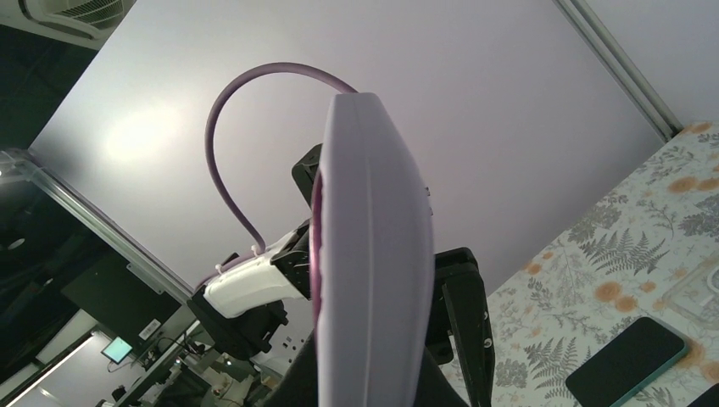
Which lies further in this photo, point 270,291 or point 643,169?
point 643,169

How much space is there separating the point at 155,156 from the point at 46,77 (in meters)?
2.359

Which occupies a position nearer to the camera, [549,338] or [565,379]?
[565,379]

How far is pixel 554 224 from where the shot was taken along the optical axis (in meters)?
0.824

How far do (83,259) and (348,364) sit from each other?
4369 mm

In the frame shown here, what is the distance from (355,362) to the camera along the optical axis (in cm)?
6.1

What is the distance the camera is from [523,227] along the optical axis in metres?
0.826

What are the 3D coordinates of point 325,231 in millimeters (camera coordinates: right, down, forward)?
(-6, 4, 62)

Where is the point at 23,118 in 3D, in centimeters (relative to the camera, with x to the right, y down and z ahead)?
(-221.8, -58.1, 236.9)

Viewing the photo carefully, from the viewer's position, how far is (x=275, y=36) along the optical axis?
0.722 metres

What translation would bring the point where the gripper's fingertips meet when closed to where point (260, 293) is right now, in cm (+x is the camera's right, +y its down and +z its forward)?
(-11.8, 6.6, 32.4)

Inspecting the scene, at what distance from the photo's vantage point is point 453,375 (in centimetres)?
6.2

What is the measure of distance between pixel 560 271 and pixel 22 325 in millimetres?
4688

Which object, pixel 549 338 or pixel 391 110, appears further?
pixel 391 110

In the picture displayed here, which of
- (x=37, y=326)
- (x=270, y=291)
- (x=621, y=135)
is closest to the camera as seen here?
(x=270, y=291)

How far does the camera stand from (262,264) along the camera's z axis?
38.8cm

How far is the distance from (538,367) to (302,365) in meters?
0.620

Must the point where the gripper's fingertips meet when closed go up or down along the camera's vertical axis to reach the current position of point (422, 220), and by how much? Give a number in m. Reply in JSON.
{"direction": "up", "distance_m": 0.032}

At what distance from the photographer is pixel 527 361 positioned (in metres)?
0.595

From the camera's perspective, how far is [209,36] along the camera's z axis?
0.718 m

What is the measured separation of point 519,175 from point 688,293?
1.237ft

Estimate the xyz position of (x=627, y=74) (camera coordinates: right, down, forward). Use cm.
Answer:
(54.4, -27.0, 73.5)

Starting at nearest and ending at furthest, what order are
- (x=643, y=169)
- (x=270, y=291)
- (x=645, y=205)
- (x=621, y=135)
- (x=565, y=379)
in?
(x=270, y=291)
(x=565, y=379)
(x=645, y=205)
(x=643, y=169)
(x=621, y=135)

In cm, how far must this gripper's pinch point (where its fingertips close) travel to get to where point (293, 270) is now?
26.5

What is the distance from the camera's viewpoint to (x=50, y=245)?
3.395 m

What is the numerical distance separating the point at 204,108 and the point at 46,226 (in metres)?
3.648

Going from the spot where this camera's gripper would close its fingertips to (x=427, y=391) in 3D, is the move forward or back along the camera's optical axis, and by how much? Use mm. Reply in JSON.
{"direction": "back", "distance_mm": 26}
